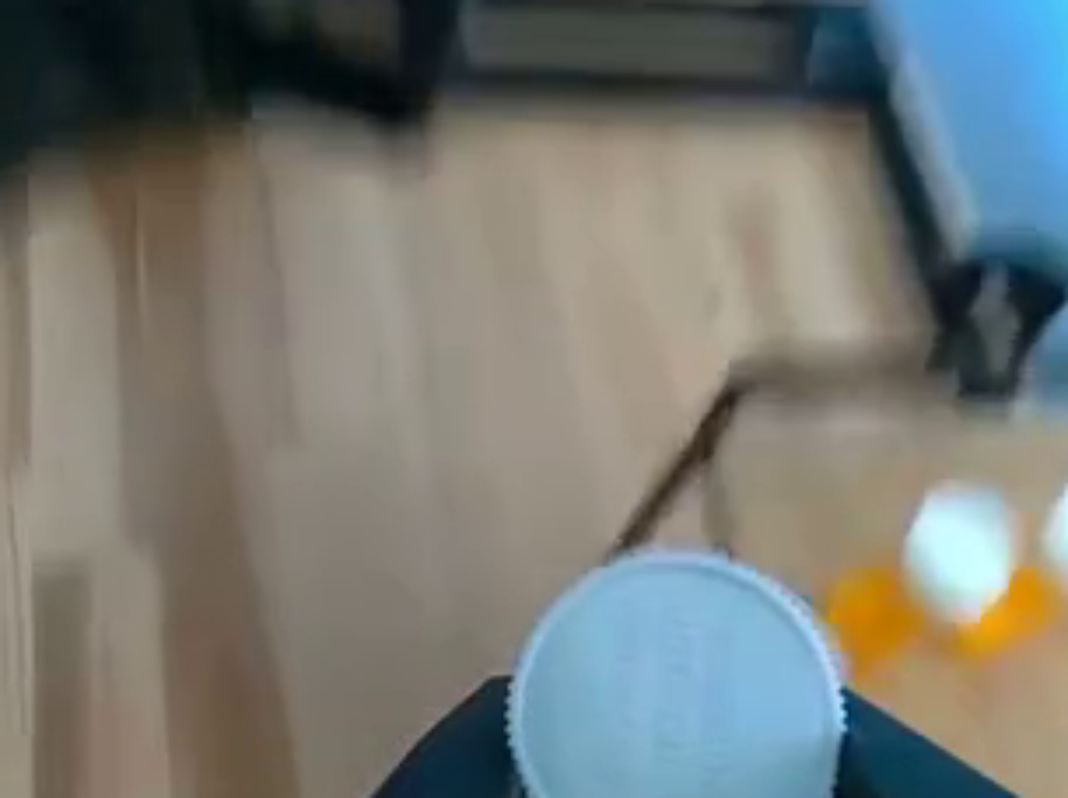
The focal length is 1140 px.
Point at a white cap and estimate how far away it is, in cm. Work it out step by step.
Location: (677, 694)
Opposite edges: (509, 738), (842, 738)
Size in the image = 842 − 509 = 333 px
Real size ≈ 2.5 cm
Distance = focal length × real size / size in the image = 1140 × 2.5 / 333 = 8.6 cm
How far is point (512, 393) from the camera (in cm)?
49.1
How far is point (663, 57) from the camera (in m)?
0.578
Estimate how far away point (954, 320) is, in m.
0.552
